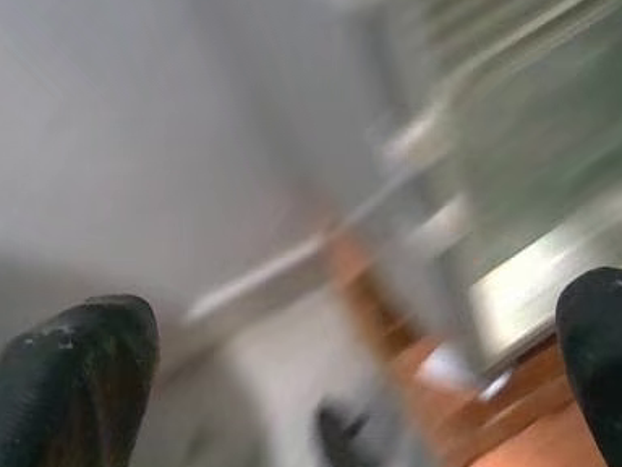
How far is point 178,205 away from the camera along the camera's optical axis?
91.5 cm

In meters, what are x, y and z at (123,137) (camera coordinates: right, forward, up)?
(-0.237, 0.843, 0.120)

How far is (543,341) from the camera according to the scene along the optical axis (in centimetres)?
65.9

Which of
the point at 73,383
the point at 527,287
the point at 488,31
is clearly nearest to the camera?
the point at 73,383

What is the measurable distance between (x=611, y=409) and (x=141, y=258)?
90.2cm

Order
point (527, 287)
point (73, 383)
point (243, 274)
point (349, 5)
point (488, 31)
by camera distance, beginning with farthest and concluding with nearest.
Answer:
point (243, 274), point (527, 287), point (488, 31), point (349, 5), point (73, 383)

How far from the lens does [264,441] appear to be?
916 mm

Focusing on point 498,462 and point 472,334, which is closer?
point 472,334

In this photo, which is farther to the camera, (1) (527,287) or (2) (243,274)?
(2) (243,274)

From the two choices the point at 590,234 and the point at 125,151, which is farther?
the point at 125,151

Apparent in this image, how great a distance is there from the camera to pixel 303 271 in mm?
1055

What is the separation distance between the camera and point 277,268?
1033 mm

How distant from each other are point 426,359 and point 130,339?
63.3 cm

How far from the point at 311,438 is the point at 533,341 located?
0.384m

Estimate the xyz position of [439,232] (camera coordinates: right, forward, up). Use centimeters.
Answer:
(9.4, 48.0, 0.0)

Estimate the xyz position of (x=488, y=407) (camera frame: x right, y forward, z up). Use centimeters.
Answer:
(19.1, 69.1, -18.8)

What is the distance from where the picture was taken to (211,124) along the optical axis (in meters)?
0.875

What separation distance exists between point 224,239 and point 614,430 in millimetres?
910

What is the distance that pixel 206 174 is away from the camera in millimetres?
907

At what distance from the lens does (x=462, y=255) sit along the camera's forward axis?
50.8 centimetres

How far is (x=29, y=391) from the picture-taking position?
0.211 feet

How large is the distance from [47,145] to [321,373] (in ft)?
1.595

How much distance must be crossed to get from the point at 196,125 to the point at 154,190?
10.5 cm
